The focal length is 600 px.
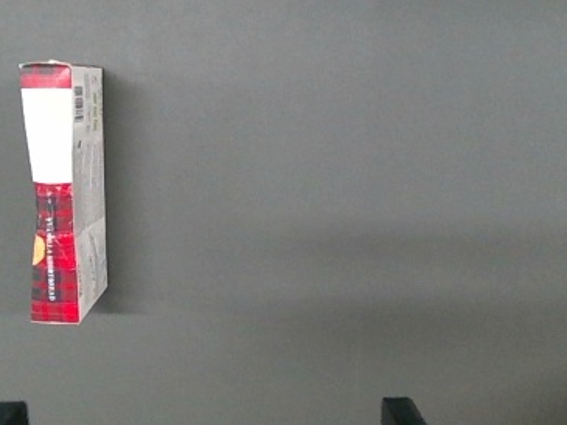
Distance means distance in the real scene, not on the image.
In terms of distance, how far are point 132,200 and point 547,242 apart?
1.295 feet

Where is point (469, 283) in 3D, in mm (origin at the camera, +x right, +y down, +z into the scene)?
(179, 68, 592)

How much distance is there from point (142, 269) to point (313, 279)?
6.44 inches

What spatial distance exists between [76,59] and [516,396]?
53.5 centimetres

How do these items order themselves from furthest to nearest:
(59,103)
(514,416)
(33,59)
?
(514,416), (33,59), (59,103)

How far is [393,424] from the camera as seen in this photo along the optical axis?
128mm

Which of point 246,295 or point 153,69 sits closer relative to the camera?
point 153,69

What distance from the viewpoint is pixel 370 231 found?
0.57 m

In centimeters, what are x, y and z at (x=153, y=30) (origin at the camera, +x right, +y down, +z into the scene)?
(-11.5, -16.0, 52.2)

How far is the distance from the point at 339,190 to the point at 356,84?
97mm

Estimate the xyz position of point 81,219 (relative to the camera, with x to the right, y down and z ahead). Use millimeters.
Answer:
(-162, 6, 475)

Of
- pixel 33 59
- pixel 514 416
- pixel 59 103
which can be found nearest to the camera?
pixel 59 103

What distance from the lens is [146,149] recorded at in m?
0.54

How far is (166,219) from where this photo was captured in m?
0.56

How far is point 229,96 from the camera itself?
540mm

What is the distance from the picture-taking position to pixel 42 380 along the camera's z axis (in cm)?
58.2

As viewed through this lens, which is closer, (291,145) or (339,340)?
(291,145)

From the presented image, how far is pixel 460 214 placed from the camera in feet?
1.89

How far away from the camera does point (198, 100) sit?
0.54m

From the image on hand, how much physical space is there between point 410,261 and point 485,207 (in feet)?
0.28

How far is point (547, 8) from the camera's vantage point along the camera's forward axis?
0.54m

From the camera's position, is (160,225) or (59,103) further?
(160,225)

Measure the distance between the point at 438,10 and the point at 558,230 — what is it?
236 millimetres
